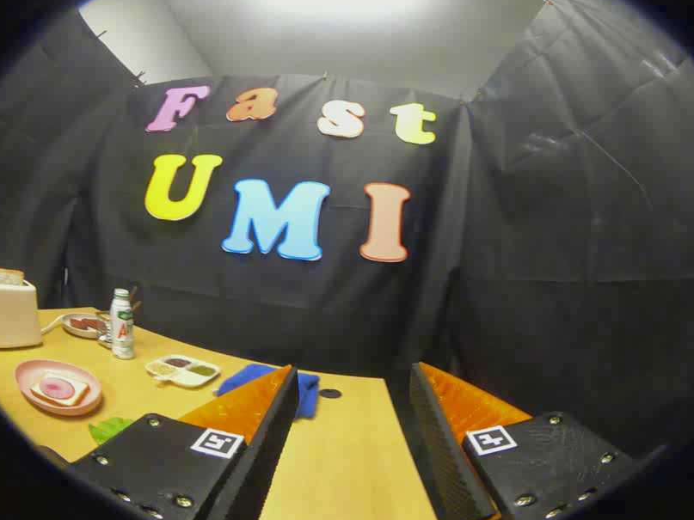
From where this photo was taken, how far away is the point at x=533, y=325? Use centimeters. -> approximately 56.9 cm
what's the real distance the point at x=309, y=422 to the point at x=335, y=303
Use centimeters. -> approximately 51.5 cm
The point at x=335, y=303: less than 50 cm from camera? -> no
